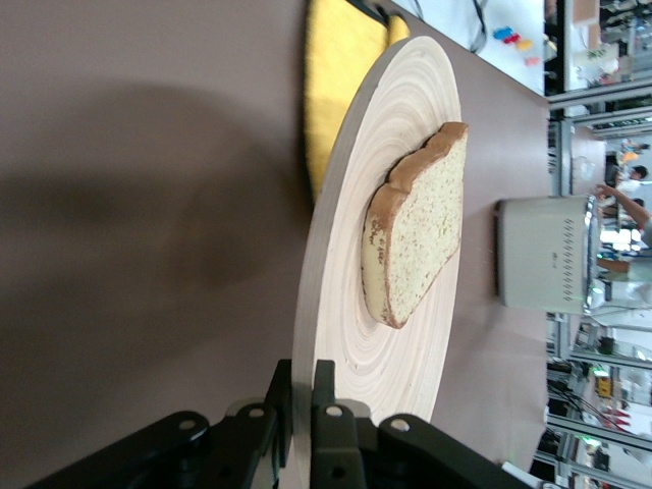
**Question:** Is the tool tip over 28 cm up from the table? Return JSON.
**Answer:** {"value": false}

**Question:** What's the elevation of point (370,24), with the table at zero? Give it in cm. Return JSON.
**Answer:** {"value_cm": 2.6}

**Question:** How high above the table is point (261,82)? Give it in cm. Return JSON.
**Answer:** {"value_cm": 0.0}

